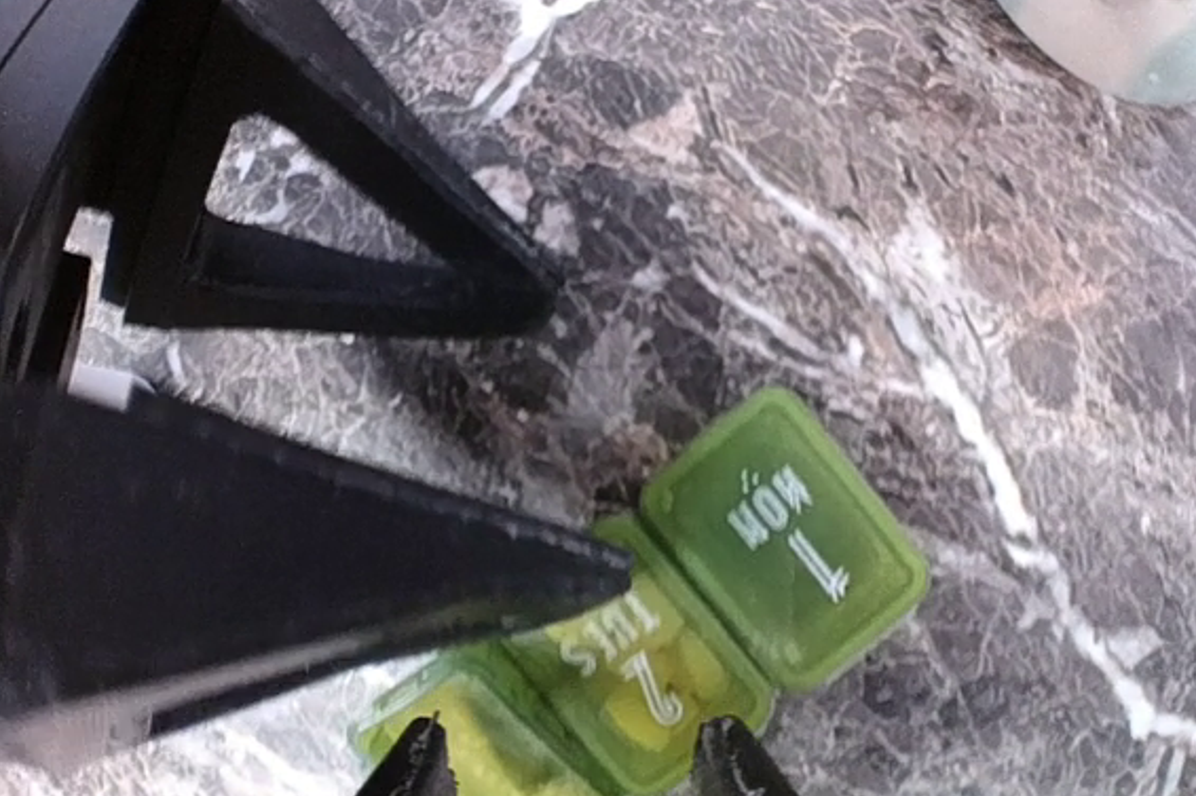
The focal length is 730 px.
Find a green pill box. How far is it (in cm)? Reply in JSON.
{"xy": [763, 509], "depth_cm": 9.9}
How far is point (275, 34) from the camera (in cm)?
7.3
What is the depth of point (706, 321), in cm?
12.8
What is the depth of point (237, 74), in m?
0.075
